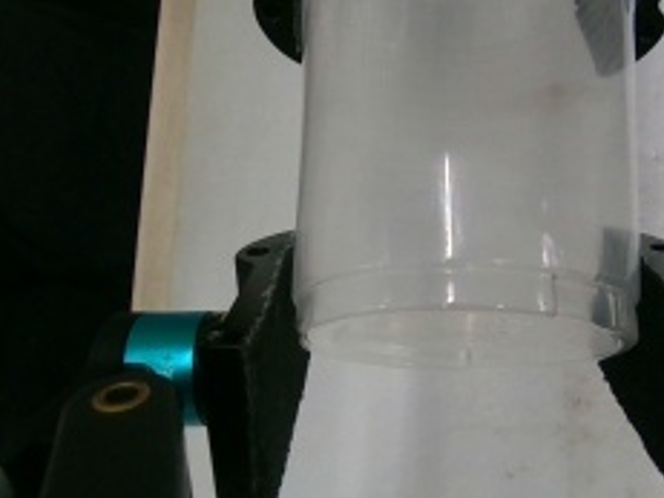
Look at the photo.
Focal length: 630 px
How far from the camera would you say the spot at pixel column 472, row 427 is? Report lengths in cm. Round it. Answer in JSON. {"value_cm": 21}
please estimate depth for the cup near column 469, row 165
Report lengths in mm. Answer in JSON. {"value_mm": 74}
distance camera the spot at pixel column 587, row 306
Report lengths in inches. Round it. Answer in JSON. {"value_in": 3}
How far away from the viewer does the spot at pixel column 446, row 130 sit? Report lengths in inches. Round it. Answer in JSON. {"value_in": 3}
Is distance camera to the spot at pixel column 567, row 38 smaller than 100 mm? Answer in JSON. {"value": true}
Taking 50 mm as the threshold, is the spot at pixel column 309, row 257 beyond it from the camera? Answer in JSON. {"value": true}
